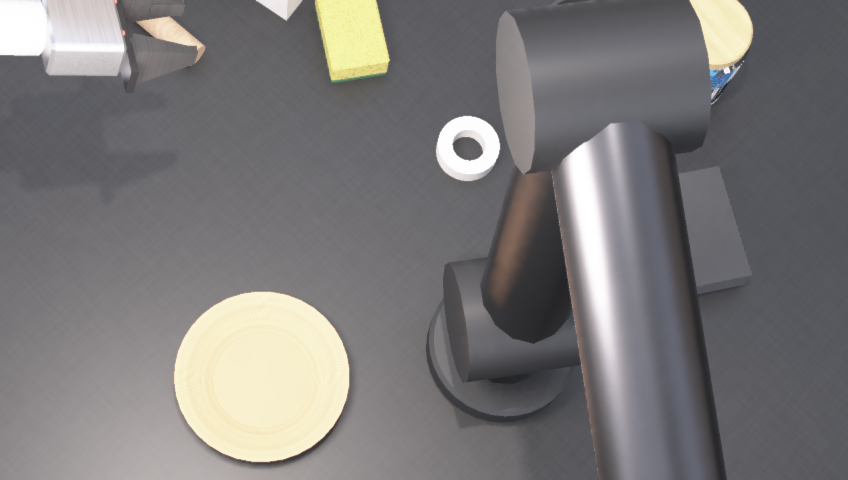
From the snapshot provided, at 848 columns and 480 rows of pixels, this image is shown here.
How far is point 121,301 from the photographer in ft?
5.024

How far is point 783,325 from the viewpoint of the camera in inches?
62.51

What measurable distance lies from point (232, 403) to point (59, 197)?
0.254 m

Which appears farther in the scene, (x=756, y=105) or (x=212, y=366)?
(x=756, y=105)

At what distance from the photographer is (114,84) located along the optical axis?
1596mm

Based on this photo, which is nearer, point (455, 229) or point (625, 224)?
point (625, 224)

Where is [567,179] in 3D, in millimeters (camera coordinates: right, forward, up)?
(90, 1048, 38)

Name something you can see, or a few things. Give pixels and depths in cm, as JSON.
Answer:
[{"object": "plate", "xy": [261, 376], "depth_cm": 151.8}]

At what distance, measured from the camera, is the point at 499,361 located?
1389mm

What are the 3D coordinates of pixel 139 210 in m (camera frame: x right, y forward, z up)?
(-0.265, 1.560, 0.027)

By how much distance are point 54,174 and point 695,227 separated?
602mm

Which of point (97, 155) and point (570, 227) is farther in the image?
point (97, 155)

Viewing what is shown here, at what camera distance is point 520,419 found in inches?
60.11

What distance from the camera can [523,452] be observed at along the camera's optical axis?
1.525m

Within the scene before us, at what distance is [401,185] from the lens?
5.228ft

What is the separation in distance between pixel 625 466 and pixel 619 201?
16.3 cm

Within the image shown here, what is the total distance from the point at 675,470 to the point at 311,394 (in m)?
0.559

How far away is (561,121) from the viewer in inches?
40.37
